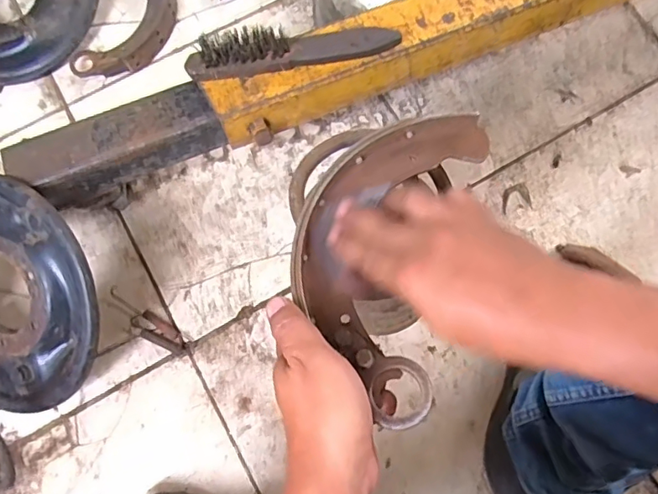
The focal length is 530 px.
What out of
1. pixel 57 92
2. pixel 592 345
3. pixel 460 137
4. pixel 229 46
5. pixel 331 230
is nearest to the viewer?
pixel 592 345

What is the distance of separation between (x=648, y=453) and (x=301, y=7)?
70.9cm

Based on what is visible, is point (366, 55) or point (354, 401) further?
point (366, 55)

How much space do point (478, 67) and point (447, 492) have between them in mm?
573

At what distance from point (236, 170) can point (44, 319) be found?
11.90 inches

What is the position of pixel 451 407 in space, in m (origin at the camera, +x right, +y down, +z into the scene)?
(0.149, 0.195, 0.647)

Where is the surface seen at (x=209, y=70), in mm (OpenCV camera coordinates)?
(-126, -186, 563)

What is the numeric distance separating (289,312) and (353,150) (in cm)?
13.2

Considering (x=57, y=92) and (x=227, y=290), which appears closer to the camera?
(x=227, y=290)

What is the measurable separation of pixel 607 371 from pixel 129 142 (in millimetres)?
500

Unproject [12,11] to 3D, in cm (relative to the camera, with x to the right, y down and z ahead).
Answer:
(-47.4, -35.2, 79.7)

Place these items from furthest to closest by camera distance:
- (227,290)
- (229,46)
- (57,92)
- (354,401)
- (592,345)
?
(57,92), (227,290), (229,46), (354,401), (592,345)

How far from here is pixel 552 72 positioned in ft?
2.513

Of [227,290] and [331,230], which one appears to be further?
[227,290]

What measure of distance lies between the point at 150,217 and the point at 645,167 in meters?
0.678

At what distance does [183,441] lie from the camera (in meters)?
0.642

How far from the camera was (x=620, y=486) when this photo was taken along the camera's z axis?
1.688ft

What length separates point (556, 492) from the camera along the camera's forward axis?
51.7 cm

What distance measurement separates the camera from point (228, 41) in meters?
0.552

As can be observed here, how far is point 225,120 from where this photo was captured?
0.582m

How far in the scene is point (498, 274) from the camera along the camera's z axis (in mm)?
286

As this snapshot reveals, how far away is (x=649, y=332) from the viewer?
0.249 meters

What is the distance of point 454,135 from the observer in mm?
403
